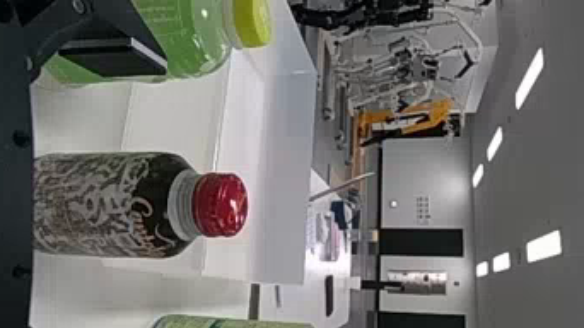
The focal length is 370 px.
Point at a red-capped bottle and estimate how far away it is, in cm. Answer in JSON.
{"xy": [111, 205], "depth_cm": 20.4}
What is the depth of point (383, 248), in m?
10.92
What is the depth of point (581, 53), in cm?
380.6
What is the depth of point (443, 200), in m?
10.85
